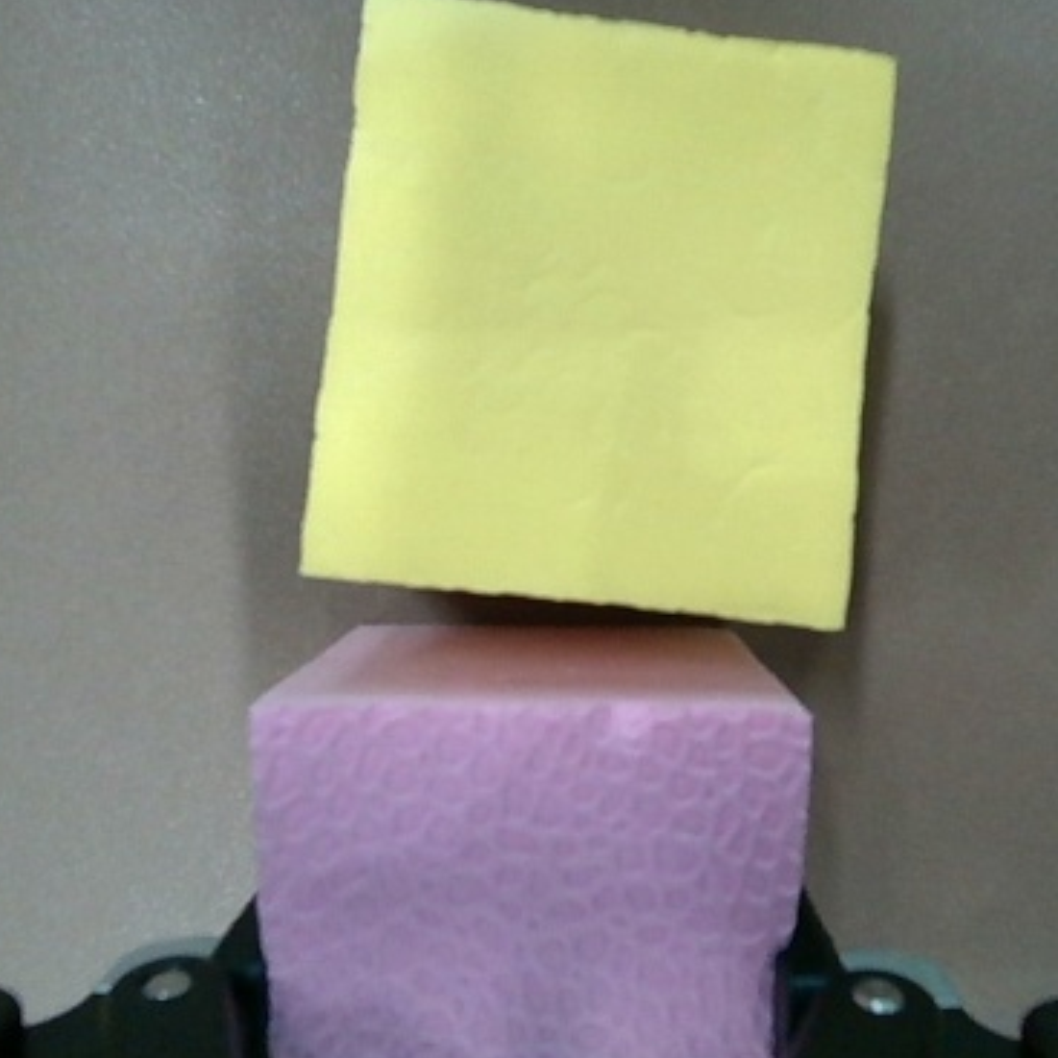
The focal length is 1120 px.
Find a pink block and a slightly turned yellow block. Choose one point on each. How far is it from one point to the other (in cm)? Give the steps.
Pink block: pixel (534, 831), depth ≈ 11.7 cm
Slightly turned yellow block: pixel (592, 384), depth ≈ 12.0 cm
Offset in the image plane ≈ 4.7 cm
Depth offset = 12.0 − 11.7 = 0.3 cm
Total distance = √(offset in the image plane² + depth offset²) = √(4.7² + 0.3²) = 4.7 cm
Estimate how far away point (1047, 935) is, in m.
0.185
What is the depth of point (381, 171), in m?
0.119
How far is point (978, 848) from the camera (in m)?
0.184
